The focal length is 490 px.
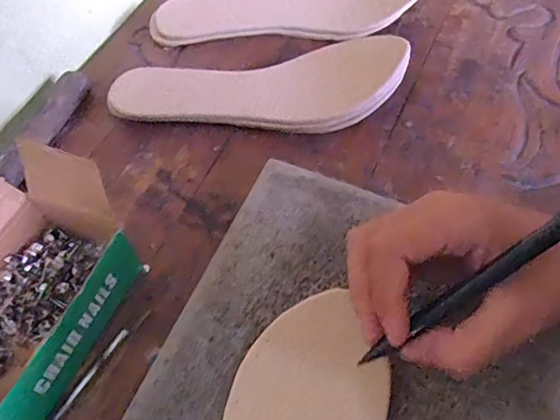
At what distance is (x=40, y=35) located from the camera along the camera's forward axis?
415 mm

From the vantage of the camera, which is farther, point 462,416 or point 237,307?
point 237,307

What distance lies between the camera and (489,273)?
8.34 inches

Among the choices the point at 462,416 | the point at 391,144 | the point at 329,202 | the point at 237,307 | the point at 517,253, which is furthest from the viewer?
the point at 391,144

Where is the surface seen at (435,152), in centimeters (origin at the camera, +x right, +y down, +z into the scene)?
(12.0, -4.4, 37.4)

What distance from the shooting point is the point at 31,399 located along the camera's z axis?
0.885ft

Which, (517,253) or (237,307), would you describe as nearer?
(517,253)

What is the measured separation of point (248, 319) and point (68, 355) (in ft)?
0.339

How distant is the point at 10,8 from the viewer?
0.383m

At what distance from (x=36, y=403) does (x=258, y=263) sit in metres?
0.144

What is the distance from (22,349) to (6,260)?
0.189ft

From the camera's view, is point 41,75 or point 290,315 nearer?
point 290,315

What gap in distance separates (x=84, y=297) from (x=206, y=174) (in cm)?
12.8

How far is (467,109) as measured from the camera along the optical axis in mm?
393

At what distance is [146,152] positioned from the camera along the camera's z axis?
391 millimetres

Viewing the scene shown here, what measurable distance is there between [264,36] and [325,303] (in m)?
0.283

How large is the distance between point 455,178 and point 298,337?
0.180 m

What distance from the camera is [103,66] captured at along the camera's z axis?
0.463m

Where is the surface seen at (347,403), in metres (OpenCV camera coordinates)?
(0.036, 0.102, 0.257)

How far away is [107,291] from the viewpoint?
0.304 metres

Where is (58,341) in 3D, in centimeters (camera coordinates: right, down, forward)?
(-12.4, 7.4, 28.3)

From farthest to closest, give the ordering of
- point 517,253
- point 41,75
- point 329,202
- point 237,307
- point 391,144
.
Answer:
point 41,75 → point 391,144 → point 329,202 → point 237,307 → point 517,253

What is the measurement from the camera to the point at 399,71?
14.69 inches
